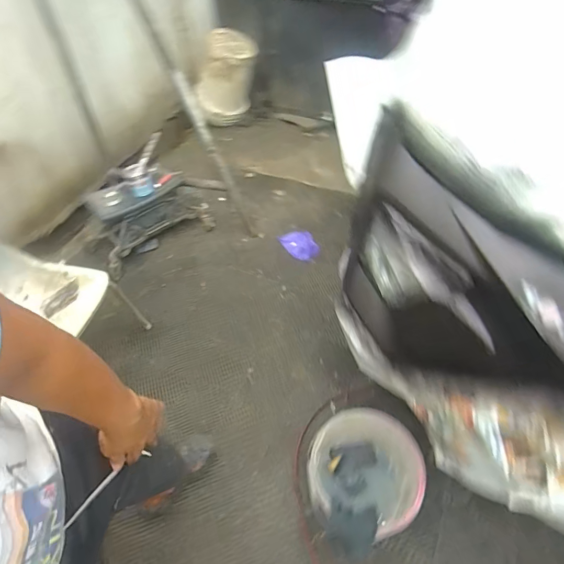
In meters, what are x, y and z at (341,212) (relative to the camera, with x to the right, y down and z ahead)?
(0.326, -0.381, 2.025)

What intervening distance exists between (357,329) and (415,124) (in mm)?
563

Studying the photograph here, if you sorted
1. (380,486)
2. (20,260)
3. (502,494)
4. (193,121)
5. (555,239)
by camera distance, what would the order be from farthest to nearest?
1. (193,121)
2. (20,260)
3. (380,486)
4. (502,494)
5. (555,239)

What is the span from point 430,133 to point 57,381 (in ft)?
2.413

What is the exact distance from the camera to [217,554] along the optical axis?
1140mm

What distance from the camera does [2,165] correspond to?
1.787 meters

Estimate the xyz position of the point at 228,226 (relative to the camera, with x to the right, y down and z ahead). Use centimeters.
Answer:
(-29.3, -30.4, 202.9)

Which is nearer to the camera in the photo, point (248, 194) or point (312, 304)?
point (312, 304)

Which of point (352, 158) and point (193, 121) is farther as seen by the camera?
point (193, 121)

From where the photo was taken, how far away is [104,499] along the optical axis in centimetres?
61.0

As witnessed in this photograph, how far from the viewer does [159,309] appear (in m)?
1.770

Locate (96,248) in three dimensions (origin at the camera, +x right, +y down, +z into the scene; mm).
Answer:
(-977, -175, 1941)

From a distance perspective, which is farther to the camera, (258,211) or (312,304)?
(258,211)

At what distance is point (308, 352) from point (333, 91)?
104.4 cm

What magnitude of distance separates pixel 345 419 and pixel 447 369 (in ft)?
1.511

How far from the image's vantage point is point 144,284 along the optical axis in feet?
6.100

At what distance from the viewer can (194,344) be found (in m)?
1.626

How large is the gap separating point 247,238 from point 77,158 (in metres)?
1.051

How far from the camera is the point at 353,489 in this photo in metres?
1.149

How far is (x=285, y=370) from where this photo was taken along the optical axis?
58.84 inches

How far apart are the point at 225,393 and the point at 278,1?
2430 mm

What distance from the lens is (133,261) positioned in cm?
192.8

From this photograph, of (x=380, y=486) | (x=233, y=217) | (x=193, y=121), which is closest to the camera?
(x=380, y=486)
